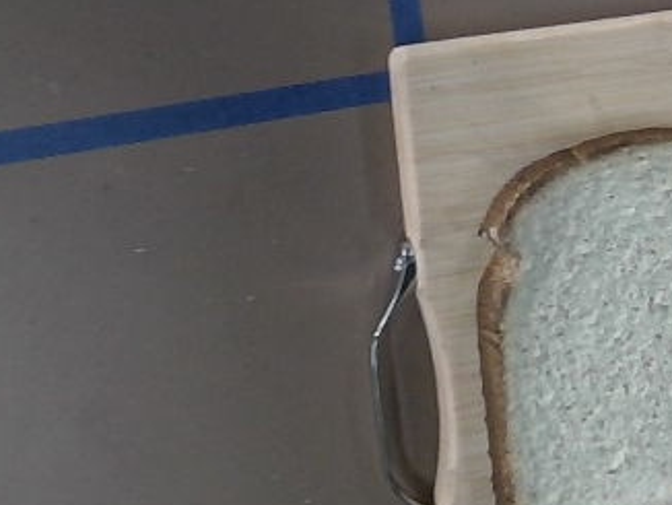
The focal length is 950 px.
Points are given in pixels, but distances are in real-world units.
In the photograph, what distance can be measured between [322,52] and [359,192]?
0.047 meters

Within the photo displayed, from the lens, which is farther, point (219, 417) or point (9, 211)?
point (219, 417)

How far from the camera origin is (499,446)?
0.317m

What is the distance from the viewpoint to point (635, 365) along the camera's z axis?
315 millimetres

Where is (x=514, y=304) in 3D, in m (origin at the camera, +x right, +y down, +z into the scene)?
(0.057, 0.016, 0.301)

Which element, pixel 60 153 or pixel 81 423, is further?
pixel 81 423

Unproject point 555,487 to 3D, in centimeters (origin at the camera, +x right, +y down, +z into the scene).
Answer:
(7.5, 8.0, 32.1)

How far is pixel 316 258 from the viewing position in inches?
12.47

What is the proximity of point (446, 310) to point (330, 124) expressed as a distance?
7.1cm

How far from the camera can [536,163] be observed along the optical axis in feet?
0.991

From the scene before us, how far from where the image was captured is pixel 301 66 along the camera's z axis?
0.301m

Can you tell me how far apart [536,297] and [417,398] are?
61mm

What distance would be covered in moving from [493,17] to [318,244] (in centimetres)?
9.3

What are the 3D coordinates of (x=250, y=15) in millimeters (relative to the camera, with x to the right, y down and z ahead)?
(-26, -73, 295)

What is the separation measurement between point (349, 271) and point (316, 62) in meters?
0.069

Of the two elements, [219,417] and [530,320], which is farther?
[219,417]

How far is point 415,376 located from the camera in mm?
333

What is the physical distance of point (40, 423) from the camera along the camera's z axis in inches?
12.54

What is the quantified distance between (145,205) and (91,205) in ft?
0.053

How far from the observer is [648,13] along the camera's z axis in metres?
0.306

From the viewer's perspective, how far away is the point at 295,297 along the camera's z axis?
1.048 feet
